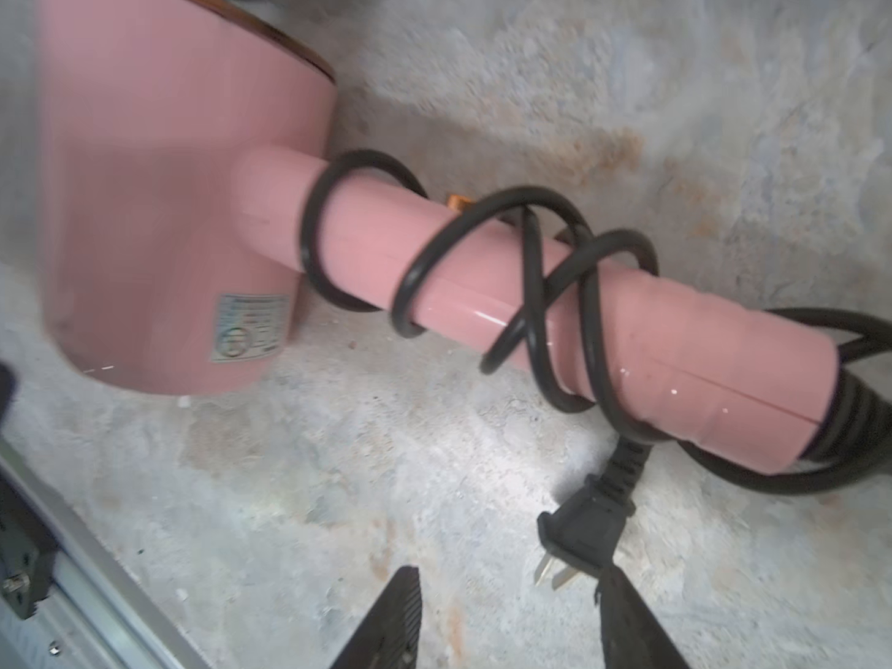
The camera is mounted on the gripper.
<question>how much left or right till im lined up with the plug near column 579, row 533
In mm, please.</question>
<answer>22 mm to the right.</answer>
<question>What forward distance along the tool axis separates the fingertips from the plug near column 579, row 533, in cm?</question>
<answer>2.9 cm.</answer>
